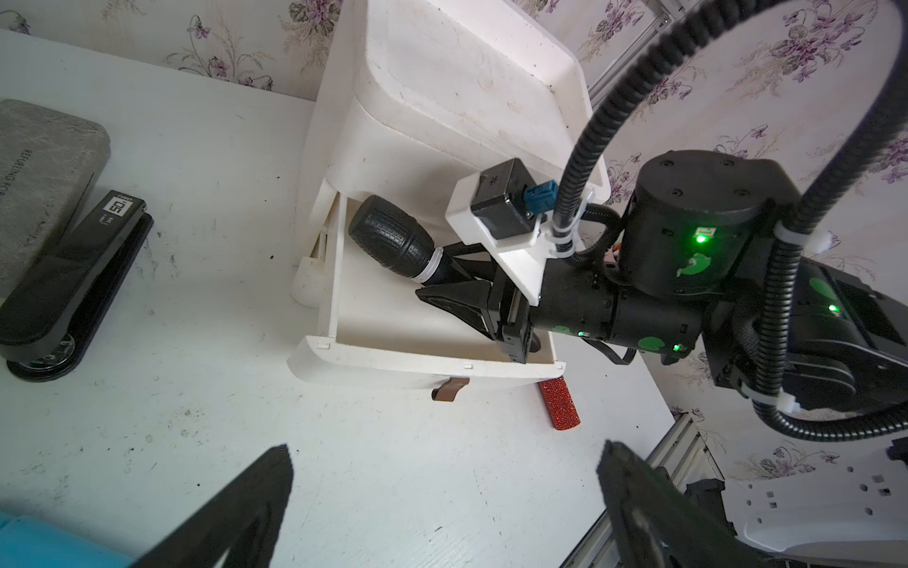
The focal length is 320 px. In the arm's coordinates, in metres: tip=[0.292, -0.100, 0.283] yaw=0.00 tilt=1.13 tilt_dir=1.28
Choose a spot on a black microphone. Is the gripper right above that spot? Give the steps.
Black microphone: at (394, 240)
Going straight down, the gripper lands at: (296, 488)
Offset right in the picture ≈ 0.006 m
Offset up in the picture ≈ 0.145 m
Picture right, in the arm's axes = (cos(yaw), sin(yaw)) = (cos(0.00), sin(0.00)) = (1.000, 0.000)
Picture up, in the arm's axes = (-sin(yaw), cos(yaw)) = (0.000, 1.000)
Move = offset right · picture right + offset up · picture up = 0.006 · (1.000, 0.000) + 0.145 · (0.000, 1.000) = (0.006, 0.145) m
Goal = tip + move = (0.292, -0.100) + (0.006, 0.145) = (0.298, 0.045) m
Length of the move = √(0.006² + 0.145²) = 0.145 m
Lined up (within 0.02 m)? 0.145 ≥ 0.02, so no
